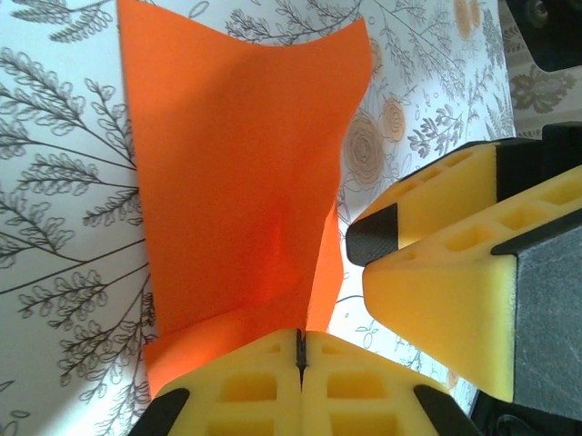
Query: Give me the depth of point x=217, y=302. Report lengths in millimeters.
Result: 120 mm
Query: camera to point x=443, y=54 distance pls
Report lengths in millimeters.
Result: 277 mm
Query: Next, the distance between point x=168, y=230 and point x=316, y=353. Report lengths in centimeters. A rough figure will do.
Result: 6 cm
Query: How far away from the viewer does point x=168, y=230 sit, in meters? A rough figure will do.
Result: 0.11 m
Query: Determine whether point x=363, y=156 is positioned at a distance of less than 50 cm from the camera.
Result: yes
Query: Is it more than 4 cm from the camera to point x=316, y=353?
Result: yes
